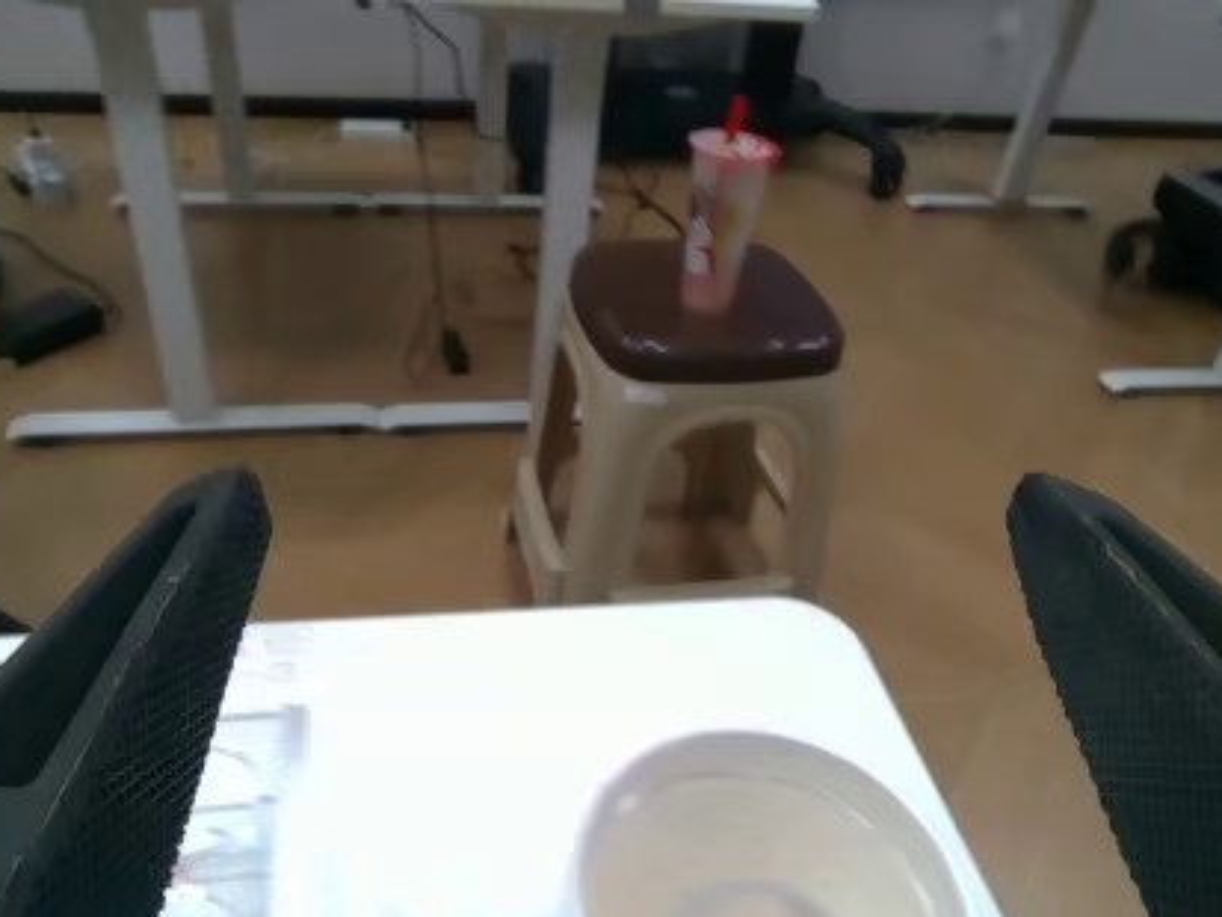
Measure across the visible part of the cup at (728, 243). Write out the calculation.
Actual size ~ 17.8 cm
Endpoints: (724, 307), (735, 136)
Size in the image = sqrt((735 - 724)**2 + (307 - 136)**2) = 171 px
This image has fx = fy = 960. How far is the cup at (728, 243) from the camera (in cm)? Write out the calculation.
Depth = focal length * actual size / size in the image = 960 * 17.8 / 171 = 99.9 cm
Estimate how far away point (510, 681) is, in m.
0.329
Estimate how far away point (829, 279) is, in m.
2.236
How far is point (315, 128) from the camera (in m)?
2.757
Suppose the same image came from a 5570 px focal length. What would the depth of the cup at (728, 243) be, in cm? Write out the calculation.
Depth = focal length * actual size / size in the image = 5570 * 17.8 / 171 = 579.8 cm
